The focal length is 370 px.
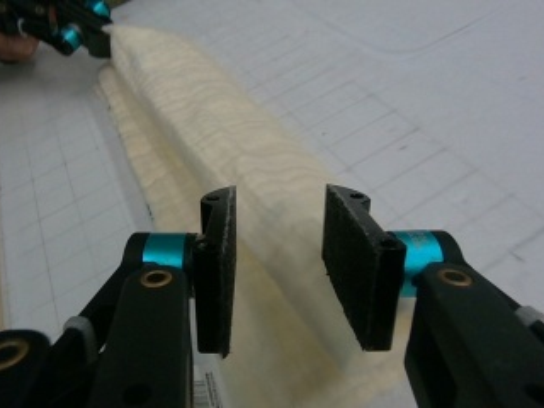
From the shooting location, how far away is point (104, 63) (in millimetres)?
306

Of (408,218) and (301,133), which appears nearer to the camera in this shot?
(408,218)

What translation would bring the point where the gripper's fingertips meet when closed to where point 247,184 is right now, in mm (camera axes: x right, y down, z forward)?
(-13, -16, 74)

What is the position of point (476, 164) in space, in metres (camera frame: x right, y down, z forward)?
(0.102, -0.020, 0.192)

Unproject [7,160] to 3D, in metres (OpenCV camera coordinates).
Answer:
(-0.190, -0.031, 0.250)

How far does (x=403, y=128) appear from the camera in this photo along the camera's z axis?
214 mm

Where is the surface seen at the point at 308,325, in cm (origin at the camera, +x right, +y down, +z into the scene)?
(1.4, 4.7, 14.3)

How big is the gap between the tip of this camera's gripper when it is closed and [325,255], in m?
0.022

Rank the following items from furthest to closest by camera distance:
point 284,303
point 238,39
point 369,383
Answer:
1. point 238,39
2. point 284,303
3. point 369,383

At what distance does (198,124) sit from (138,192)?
0.053 metres

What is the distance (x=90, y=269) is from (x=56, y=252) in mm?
28

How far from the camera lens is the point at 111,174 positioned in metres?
0.226

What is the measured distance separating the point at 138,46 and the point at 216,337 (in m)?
0.241

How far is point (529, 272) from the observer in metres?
0.156

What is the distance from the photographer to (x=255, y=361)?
0.483ft

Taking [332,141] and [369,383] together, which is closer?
[369,383]

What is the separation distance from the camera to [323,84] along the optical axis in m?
0.248

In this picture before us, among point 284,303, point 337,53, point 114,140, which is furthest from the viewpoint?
point 337,53

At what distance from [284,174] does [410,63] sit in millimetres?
125

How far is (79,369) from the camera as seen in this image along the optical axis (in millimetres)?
55

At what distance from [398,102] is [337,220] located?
15.2cm

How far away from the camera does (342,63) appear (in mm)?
258

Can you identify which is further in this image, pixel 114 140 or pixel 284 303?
pixel 114 140

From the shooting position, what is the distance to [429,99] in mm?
225

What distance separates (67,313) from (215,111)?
0.455ft

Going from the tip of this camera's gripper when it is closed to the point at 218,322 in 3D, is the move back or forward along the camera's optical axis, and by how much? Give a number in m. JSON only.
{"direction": "back", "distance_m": 0.036}

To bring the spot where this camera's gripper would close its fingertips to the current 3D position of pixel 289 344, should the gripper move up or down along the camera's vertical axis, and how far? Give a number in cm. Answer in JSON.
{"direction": "down", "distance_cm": 4.7}
